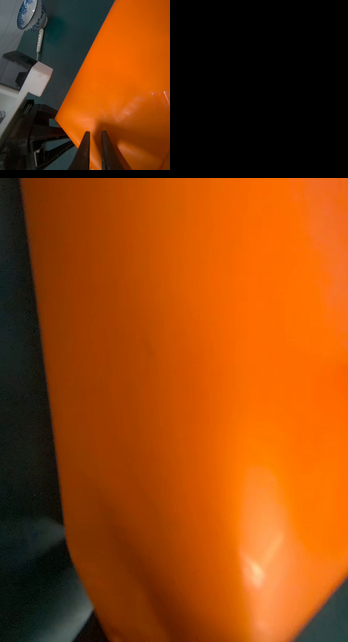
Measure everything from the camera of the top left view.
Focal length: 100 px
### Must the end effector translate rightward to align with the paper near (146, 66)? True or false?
true

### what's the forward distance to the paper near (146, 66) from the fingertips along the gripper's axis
2.1 cm

